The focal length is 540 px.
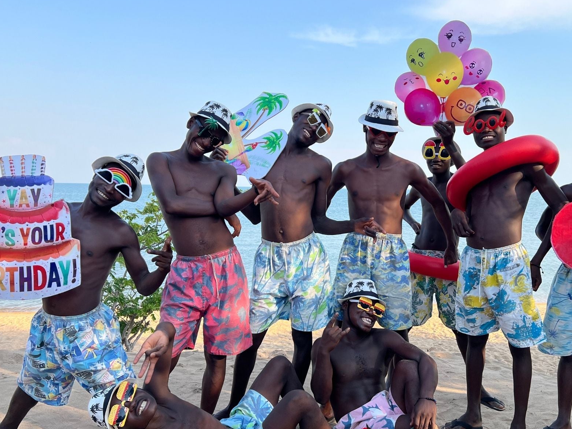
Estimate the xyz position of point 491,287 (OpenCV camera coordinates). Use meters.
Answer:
(1.58, 0.56, 4.05)

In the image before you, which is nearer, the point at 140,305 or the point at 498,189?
the point at 498,189

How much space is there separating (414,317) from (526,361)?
126 cm

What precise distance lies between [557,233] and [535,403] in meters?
1.89

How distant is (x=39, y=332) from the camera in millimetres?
3765

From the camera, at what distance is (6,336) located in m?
9.54

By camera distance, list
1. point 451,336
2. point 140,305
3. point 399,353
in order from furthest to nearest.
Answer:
point 451,336 → point 140,305 → point 399,353

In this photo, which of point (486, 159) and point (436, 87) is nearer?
point (486, 159)

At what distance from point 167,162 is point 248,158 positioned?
0.79 meters

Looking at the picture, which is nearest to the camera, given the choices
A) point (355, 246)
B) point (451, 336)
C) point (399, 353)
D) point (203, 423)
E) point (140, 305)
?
point (203, 423)

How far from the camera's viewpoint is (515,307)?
3945mm

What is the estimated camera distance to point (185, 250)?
13.4 ft

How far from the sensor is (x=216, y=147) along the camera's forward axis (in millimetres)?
4142

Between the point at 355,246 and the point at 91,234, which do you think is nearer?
the point at 91,234

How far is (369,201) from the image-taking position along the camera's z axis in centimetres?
460

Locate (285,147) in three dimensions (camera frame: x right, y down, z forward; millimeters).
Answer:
(0, -574, 4695)

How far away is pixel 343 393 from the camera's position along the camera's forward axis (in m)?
3.76

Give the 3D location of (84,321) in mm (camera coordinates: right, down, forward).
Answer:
(-1357, 726, 3732)

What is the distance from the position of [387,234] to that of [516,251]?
104cm

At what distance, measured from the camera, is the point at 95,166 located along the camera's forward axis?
12.7 feet

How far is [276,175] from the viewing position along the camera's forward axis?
457 cm

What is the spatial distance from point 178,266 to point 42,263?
904mm

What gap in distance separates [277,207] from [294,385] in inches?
56.8
